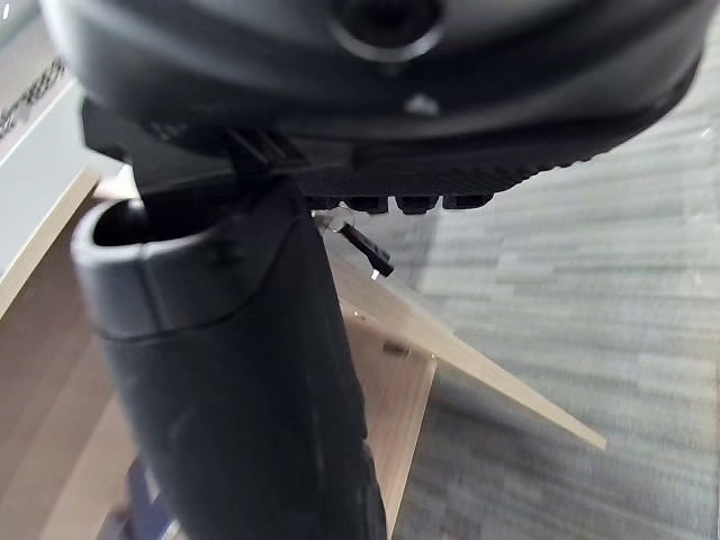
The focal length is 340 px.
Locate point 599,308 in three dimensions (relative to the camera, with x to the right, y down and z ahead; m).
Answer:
(0.496, 0.071, 0.734)

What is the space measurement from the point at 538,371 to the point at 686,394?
0.805 feet

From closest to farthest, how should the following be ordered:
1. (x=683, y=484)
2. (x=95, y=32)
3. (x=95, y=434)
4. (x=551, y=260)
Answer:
1. (x=95, y=32)
2. (x=95, y=434)
3. (x=683, y=484)
4. (x=551, y=260)

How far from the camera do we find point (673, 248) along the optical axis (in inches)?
27.20

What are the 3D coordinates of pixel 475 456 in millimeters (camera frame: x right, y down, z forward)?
(243, 406, 772)

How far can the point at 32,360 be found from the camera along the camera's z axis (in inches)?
14.18

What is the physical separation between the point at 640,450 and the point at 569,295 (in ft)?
1.054

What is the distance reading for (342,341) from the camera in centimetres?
6.9

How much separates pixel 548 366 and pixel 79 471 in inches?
32.12

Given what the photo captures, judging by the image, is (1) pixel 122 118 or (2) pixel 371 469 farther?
(2) pixel 371 469

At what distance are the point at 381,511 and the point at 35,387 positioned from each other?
0.462m

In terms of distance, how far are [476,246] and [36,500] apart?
39.12 inches

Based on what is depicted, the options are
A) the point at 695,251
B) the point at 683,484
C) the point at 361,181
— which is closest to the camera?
the point at 361,181

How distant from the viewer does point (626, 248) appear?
29.44 inches

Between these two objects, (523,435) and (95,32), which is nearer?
(95,32)

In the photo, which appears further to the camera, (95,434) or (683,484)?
(683,484)

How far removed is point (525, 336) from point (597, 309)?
0.517 ft

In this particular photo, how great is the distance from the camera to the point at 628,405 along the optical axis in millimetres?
639

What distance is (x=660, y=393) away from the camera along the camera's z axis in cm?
61.5

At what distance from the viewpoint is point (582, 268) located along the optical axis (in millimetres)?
788

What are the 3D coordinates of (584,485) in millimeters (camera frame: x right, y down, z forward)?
(402, 388, 633)

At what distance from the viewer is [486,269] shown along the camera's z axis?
3.117ft

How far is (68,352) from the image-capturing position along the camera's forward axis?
15.06 inches
